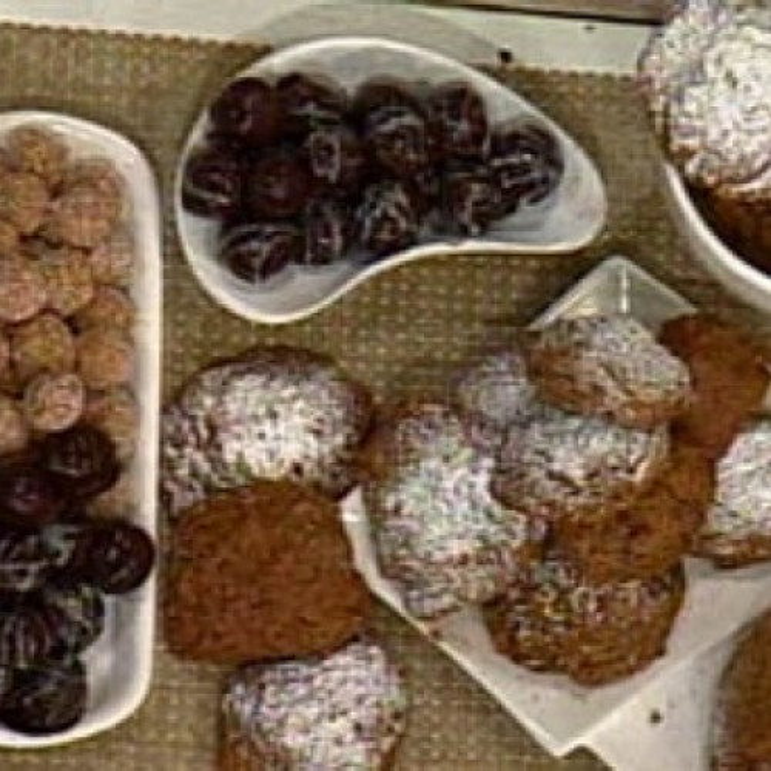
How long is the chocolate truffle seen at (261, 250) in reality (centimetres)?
About 3.0 centimetres.

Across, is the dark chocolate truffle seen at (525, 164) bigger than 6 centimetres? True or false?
False.

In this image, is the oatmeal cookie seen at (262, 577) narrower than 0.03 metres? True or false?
False.

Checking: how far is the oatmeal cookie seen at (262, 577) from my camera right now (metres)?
About 1.503 metres.

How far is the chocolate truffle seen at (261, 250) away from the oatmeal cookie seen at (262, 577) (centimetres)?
About 11.7 centimetres.

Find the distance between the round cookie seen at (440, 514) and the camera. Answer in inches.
About 59.9 inches.

